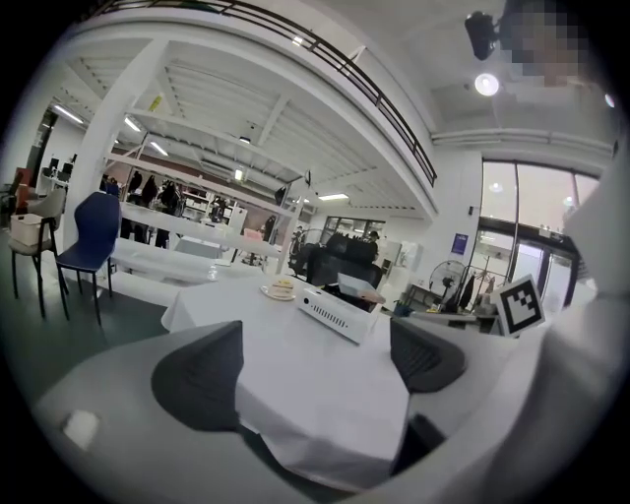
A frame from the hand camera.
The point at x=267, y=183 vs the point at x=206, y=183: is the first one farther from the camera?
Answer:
yep
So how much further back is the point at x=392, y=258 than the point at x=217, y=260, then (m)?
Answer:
1.78
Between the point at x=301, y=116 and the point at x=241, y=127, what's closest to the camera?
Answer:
point at x=301, y=116
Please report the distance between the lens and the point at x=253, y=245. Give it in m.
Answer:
1.31
